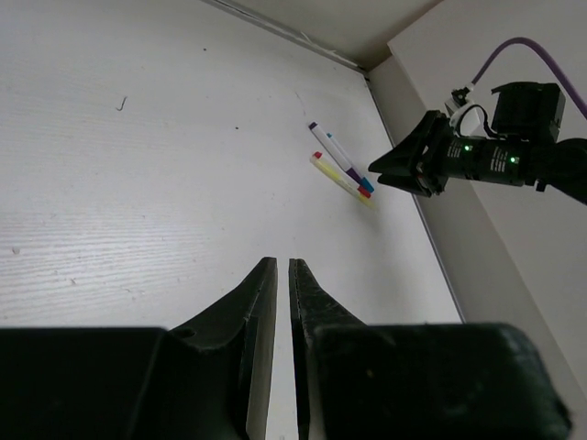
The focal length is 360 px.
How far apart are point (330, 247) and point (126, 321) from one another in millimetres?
274

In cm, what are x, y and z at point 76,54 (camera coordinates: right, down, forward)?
(-20.2, -15.7, 32.6)

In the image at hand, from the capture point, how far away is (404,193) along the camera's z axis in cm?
69.6

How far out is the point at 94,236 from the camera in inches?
10.97

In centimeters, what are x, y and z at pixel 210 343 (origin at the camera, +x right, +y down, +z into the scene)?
(-1.6, 2.2, 6.5)

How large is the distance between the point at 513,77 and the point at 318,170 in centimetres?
41.9

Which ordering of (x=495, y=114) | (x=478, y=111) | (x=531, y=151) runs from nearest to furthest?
(x=531, y=151), (x=495, y=114), (x=478, y=111)

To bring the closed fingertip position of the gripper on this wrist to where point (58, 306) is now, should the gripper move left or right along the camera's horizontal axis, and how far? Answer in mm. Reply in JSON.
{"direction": "left", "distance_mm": 159}

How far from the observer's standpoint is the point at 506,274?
2.214 feet

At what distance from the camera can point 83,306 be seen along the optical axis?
0.26m

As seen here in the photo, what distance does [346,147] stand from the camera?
60.6 cm

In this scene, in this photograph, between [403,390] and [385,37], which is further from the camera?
[385,37]

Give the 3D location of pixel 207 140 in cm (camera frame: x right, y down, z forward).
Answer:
(-9.8, -9.4, 39.8)

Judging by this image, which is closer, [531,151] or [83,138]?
[83,138]

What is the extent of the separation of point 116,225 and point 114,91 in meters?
0.14

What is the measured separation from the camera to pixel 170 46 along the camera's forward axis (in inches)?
16.24

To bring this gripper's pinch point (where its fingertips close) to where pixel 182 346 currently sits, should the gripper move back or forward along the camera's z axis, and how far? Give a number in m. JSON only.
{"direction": "back", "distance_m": 0.108}

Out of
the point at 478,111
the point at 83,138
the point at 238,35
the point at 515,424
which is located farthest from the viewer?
the point at 478,111

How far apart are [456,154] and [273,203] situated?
24.1 centimetres

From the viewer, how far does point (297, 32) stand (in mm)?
657

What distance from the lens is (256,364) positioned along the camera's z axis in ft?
0.29

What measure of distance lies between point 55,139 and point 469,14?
0.73 m

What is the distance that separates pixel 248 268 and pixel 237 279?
20mm

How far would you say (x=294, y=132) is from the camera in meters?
0.52

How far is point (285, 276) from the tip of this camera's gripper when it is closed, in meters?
0.26

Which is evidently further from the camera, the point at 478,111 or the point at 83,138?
the point at 478,111

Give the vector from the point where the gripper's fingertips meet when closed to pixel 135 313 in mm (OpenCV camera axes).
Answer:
(-120, 53, 129)
